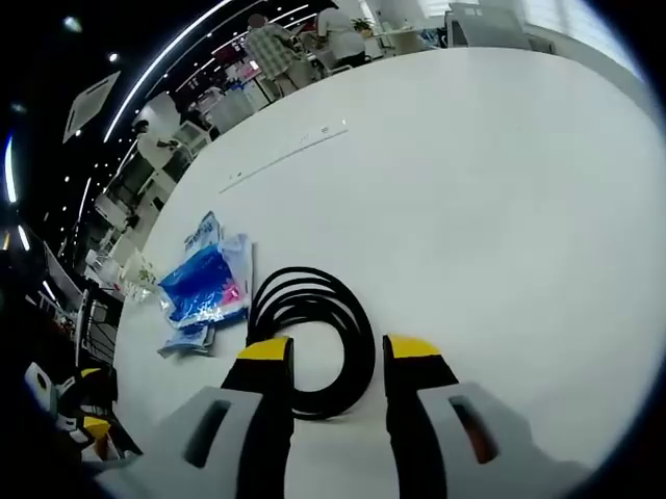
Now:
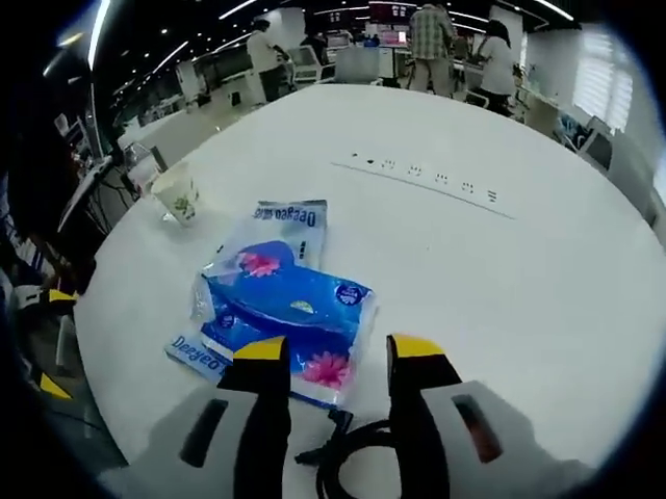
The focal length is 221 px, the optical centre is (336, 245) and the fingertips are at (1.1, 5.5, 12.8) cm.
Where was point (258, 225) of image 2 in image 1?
[188, 253]
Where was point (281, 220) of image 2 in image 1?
[197, 240]
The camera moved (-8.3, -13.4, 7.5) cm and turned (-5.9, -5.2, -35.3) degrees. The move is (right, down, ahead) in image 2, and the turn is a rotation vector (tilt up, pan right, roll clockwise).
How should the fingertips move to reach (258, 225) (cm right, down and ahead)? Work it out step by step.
In image 1: (188, 253)
Lens distortion: too large to triangulate
Depth by eye ≈ 25.1 cm
Right of the camera ≈ -9.4 cm
Down from the camera ≈ -2.4 cm
Offset = (right, down, depth) - fingertips = (-9.4, -2.4, 25.1) - (1.1, 5.5, 12.8) = (-10.5, -7.9, 12.3) cm
If I closed now, would that point be between the fingertips? no
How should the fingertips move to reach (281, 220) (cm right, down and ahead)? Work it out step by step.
In image 1: (197, 240)
Lens distortion: too large to triangulate
Depth by eye ≈ 24.7 cm
Right of the camera ≈ -6.4 cm
Down from the camera ≈ -2.8 cm
Offset = (right, down, depth) - fingertips = (-6.4, -2.8, 24.7) - (1.1, 5.5, 12.8) = (-7.5, -8.3, 11.9) cm
If I closed now, would that point be between the fingertips? no
